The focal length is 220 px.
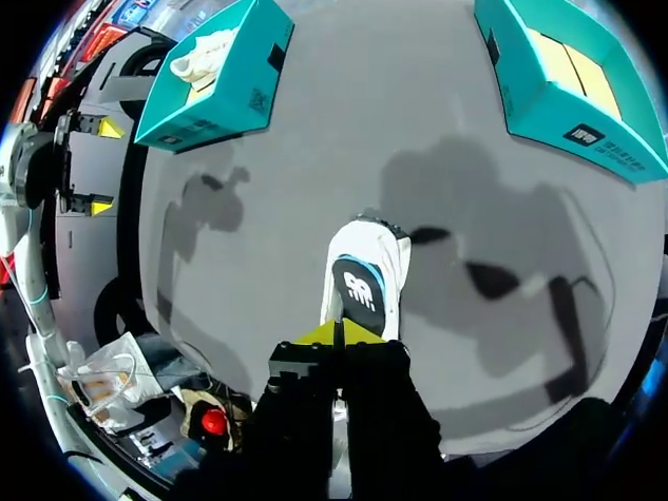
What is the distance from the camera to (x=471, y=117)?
0.231 metres

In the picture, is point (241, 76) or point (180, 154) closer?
point (241, 76)

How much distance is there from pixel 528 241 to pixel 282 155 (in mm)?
403

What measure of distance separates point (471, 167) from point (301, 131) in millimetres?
267

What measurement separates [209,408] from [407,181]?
2061 mm

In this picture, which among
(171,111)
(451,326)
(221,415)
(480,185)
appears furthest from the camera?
(221,415)

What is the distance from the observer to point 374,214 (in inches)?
11.83

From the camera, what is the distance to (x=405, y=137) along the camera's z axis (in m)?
0.272

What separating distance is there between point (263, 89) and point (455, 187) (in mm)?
352

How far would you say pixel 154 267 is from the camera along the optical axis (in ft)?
1.840

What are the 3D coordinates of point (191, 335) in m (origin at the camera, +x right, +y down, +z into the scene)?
(-0.400, 0.245, 0.505)

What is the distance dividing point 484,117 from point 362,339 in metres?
0.330

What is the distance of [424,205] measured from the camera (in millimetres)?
274

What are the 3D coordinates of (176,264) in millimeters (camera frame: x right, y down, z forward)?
(-424, 42, 495)

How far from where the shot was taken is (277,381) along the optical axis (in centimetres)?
7.1

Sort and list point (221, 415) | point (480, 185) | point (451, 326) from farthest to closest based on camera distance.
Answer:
point (221, 415) → point (451, 326) → point (480, 185)

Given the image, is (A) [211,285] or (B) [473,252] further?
(A) [211,285]

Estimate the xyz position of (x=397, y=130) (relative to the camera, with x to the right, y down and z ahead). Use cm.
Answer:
(8.9, -16.9, 27.4)

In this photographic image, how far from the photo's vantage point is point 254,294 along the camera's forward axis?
39.2 cm

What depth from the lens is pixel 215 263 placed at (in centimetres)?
42.7

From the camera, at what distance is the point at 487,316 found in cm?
25.2

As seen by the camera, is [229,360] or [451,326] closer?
[451,326]

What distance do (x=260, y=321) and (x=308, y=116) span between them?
0.376 m
